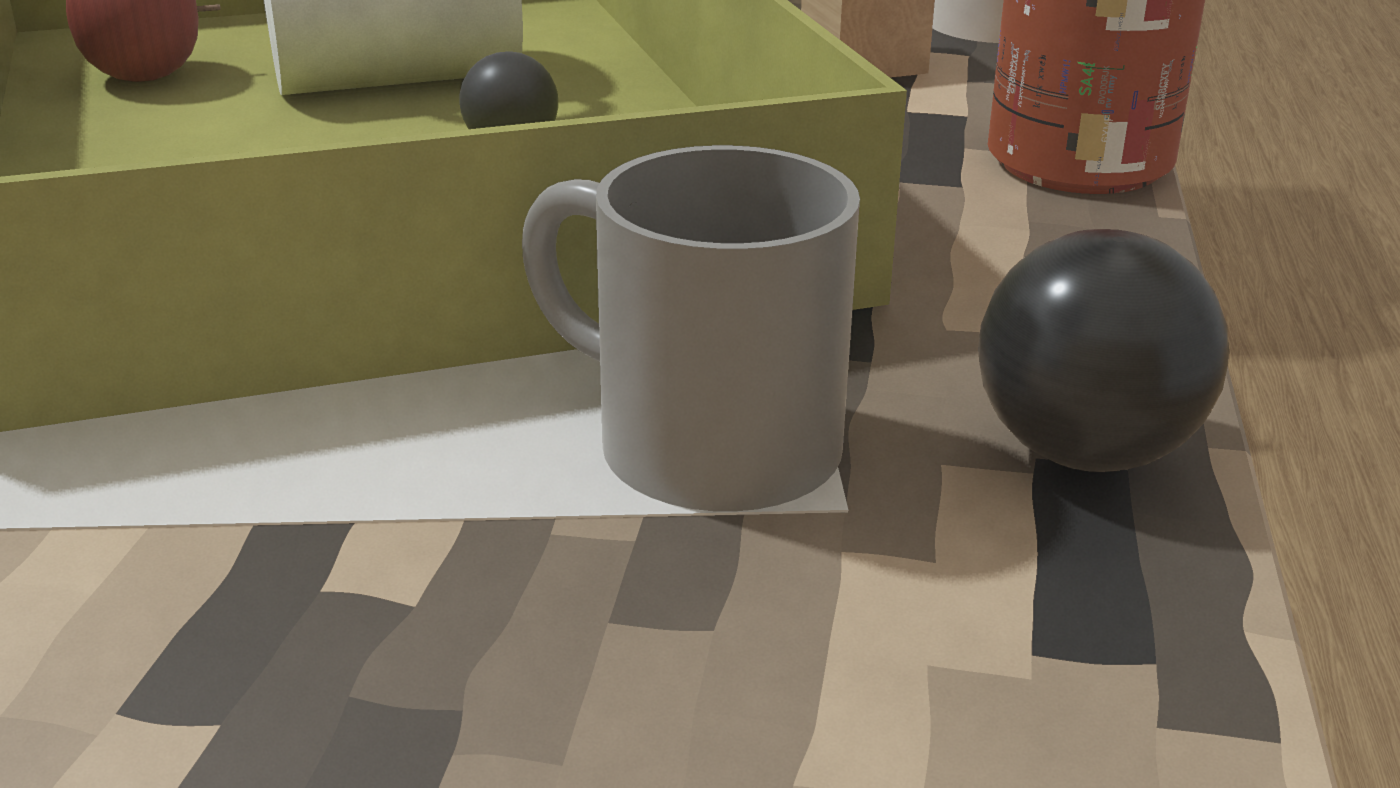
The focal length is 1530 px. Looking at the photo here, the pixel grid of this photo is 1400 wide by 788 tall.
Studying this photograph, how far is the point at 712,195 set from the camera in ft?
1.422

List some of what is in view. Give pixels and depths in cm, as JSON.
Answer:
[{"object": "mug", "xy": [712, 319], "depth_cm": 38.0}]

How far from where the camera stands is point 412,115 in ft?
2.170

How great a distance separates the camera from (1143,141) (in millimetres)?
589

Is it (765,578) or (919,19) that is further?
(919,19)

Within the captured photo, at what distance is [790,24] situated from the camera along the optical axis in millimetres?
552

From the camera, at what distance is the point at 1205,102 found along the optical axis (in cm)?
293.8

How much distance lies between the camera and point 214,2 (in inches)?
30.72

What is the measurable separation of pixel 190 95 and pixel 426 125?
0.380 ft

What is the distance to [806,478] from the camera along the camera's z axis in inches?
16.28

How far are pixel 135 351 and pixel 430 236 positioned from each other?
0.298 feet

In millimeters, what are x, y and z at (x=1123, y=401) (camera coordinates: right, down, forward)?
(108, 2, 391)

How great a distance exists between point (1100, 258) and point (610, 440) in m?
0.140

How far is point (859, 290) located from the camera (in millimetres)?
509

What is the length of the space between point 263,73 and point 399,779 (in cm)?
46.9

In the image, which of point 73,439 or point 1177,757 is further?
point 73,439

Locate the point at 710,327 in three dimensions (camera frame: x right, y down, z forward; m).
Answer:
(0.003, -0.017, 0.381)

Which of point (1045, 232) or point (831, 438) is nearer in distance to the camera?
point (831, 438)
